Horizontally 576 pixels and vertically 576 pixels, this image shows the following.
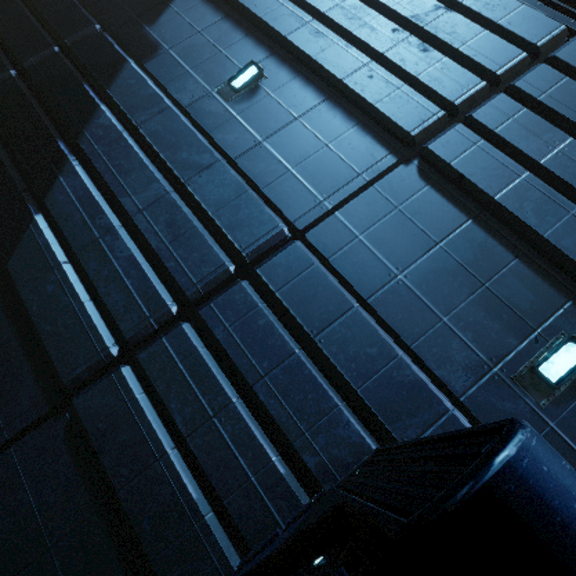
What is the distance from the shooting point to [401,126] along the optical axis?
22.3 feet

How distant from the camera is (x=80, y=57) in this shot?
7.44 m

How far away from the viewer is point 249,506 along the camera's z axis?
198 inches

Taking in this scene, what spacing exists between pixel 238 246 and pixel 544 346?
12.9 feet

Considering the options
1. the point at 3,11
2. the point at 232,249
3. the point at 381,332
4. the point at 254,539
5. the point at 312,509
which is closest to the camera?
the point at 312,509

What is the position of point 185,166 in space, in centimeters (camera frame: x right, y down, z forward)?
(-161, -191, 656)

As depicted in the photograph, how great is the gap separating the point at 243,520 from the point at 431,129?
19.2ft

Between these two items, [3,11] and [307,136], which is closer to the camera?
[307,136]

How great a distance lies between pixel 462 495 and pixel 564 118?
6.97 m

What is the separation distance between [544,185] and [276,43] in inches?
196

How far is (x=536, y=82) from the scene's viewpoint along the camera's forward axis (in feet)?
23.2

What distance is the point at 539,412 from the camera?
5.63 m

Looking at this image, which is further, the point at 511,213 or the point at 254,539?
the point at 511,213

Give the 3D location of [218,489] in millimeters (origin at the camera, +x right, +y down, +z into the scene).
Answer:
(-793, 2145, 5080)

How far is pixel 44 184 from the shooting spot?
21.2ft

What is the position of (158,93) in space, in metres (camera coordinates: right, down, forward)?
(-2.27, -3.40, 7.10)

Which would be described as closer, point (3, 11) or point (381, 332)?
point (381, 332)

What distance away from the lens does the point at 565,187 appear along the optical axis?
21.2 feet

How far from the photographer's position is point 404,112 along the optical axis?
22.6ft

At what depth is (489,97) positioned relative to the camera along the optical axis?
742 centimetres

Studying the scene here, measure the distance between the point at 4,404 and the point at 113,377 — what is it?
1544 millimetres

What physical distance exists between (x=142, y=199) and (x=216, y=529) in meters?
4.32

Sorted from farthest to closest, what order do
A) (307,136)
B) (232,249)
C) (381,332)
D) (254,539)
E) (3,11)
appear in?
(3,11) > (307,136) > (232,249) > (381,332) > (254,539)
